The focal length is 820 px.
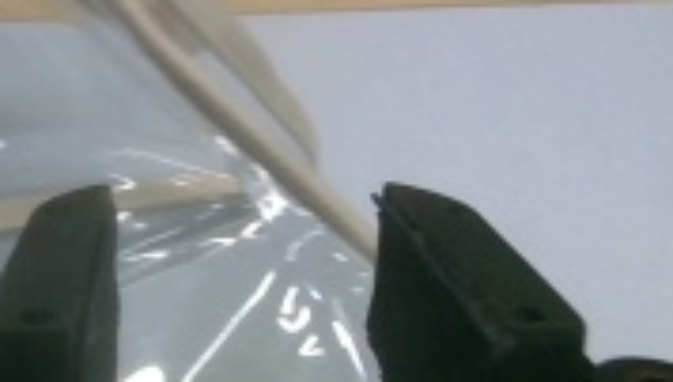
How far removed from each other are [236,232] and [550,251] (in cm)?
14.3

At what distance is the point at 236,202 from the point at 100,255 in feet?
0.78

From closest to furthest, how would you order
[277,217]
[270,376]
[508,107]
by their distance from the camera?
[270,376] < [277,217] < [508,107]

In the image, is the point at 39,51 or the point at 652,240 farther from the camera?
the point at 652,240

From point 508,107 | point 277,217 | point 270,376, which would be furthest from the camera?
point 508,107

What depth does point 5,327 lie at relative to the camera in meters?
0.07

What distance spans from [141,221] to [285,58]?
0.344ft

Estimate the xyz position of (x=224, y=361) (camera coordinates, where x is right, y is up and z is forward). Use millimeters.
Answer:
(-41, -63, 299)

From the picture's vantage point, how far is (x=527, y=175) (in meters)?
0.39

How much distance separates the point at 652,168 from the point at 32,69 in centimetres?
29.0

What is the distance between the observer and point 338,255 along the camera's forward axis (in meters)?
0.34

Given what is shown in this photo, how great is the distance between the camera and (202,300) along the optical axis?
30.5cm

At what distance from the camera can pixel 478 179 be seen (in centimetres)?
37.9

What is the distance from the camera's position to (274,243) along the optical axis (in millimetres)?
324

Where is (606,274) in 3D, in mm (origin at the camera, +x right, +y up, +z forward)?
(114, -36, 387)

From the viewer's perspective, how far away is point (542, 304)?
82 millimetres

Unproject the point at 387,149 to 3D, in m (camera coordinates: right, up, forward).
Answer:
(0.020, 0.018, 0.367)

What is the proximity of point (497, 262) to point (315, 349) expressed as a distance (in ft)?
0.76

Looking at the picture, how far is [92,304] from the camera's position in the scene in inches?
3.04

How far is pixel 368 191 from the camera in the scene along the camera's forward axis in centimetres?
35.4

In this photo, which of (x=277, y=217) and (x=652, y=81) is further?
(x=652, y=81)

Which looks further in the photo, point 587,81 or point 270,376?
point 587,81

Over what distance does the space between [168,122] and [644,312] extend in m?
0.22
